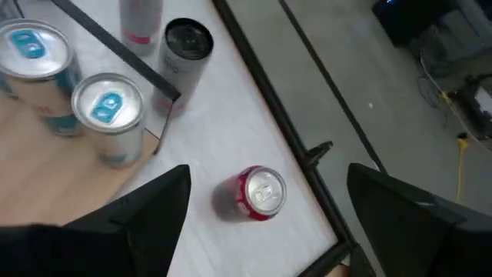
Measured at the fingertips, my distance to the red can at (x=257, y=192) is 17.4 cm.
